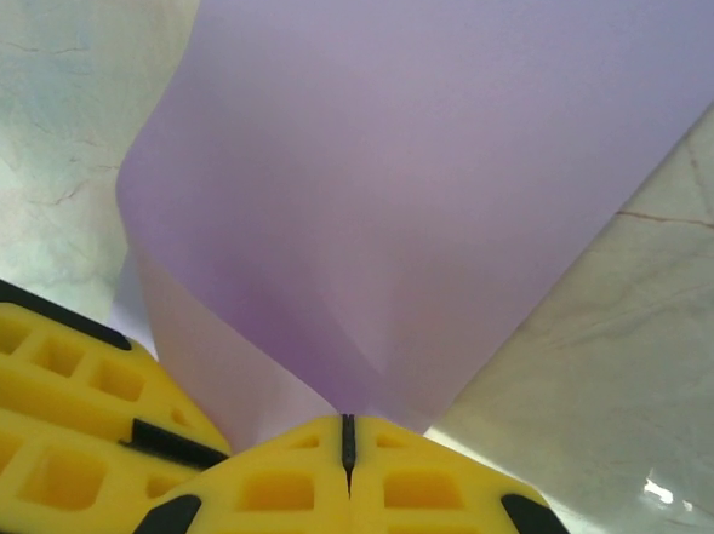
> Compare the depth of pixel (616, 5) and pixel (256, 208); which is closer to the camera?
pixel (616, 5)
> How far off is pixel (314, 17) from pixel (634, 82) (inches)? Digits only.
2.3
> How far off is pixel (569, 264) from whoever took this picture (inches)? Digits only.
3.2
> For pixel (314, 17) and pixel (164, 79), which is farther from the camera?
pixel (164, 79)
> quick q: pixel (149, 34) farther from cam than pixel (634, 82)? Answer yes or no.
Yes.
> Roughly how far is pixel (149, 34) from pixel (616, 5) in the actual scene (inches)? Digits only.
4.1
